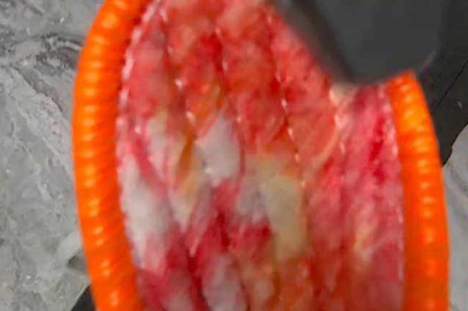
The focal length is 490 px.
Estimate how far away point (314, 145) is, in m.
0.089
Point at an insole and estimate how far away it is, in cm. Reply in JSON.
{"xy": [261, 199], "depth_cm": 9.0}
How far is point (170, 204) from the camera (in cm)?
9.0
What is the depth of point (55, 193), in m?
0.295
